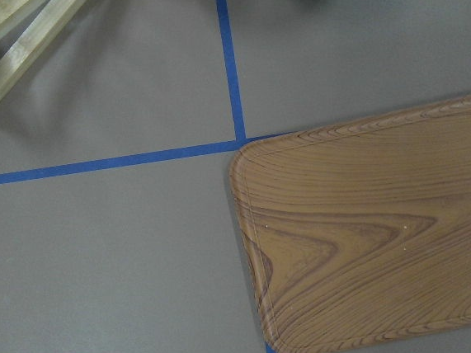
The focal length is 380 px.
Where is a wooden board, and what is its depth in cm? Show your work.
Location: (355, 209)
Endpoints: (348, 124), (392, 339)
Apparent size = √((392 - 348)² + (339 - 124)²) = 219 px
True size ≈ 21.1 cm
Distance = focal length × true size / apparent size = 380 × 21.1 / 219 = 36.6 cm
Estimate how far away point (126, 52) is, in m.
0.382
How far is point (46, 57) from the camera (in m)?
0.386
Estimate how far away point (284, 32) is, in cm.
37.4
